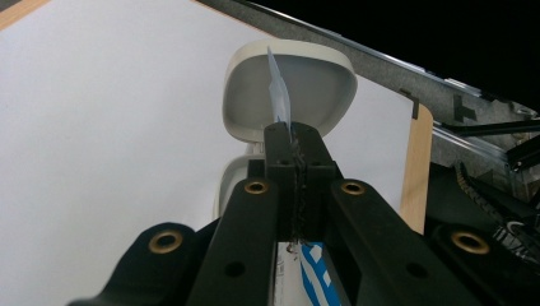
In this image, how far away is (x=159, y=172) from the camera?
277 mm

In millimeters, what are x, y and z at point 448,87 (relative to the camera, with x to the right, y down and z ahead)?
(958, -352, 1471)

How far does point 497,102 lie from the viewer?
149.0cm

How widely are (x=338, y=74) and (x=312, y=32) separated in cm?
136.0

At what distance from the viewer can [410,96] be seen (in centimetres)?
41.5

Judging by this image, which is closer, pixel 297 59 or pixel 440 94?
pixel 297 59

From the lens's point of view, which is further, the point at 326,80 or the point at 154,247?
the point at 326,80

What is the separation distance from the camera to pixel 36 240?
0.226m

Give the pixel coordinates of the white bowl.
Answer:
[289, 89]

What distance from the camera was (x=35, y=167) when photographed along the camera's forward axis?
0.253 meters

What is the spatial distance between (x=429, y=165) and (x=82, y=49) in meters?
0.480

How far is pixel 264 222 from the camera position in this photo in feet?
0.213

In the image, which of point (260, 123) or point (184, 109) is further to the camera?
point (184, 109)

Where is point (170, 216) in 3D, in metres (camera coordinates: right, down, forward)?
(-0.094, 0.059, 0.258)

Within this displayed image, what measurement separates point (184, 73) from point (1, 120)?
0.185 metres

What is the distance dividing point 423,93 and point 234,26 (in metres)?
1.302

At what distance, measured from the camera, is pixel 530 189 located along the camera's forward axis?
120.2 cm

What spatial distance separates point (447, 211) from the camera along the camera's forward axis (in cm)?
36.2
